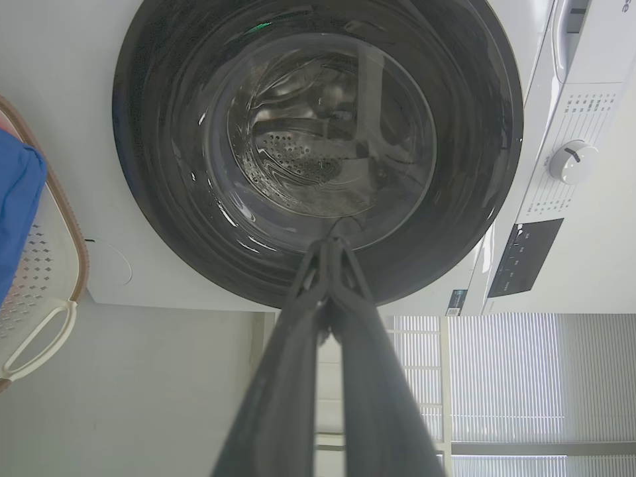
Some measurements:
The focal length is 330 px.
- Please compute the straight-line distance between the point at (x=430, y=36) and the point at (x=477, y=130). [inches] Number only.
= 4.6
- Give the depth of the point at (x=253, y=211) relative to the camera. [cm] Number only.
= 51.2
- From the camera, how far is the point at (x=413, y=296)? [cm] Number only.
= 54.7
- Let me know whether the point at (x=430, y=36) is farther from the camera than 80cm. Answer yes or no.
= no
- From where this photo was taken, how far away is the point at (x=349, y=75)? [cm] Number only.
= 39.8
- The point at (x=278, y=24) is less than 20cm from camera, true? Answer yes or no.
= no
